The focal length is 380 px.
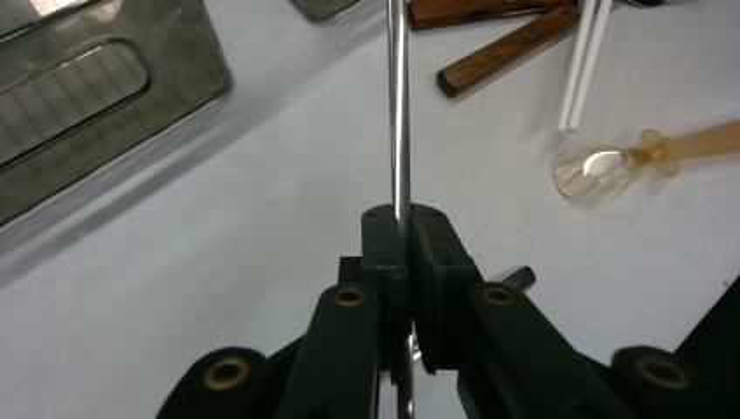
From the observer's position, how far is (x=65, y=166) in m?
0.162

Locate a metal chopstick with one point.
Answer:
(398, 105)

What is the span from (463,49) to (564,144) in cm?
7.8

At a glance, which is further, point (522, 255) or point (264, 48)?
point (264, 48)

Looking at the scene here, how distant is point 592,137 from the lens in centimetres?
20.9

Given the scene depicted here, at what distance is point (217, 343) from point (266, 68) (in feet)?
0.459

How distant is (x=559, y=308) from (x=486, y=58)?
0.135m

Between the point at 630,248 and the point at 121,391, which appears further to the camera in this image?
the point at 630,248

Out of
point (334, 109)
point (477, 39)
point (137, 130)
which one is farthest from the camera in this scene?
point (477, 39)

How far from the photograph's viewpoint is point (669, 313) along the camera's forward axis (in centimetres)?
18.3

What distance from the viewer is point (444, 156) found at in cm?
19.7

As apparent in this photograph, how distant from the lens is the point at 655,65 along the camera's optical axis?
22.7 centimetres

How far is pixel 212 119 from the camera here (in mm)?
192

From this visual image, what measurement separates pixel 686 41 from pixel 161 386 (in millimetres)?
345

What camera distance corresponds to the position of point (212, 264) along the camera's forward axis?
0.171 meters

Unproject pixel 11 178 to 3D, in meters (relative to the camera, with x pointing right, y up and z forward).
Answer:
(-0.143, 0.012, 0.150)

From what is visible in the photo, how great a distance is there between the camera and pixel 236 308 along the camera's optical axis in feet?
0.545

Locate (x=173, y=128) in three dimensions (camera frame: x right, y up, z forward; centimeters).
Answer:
(-9.8, 4.1, 18.8)
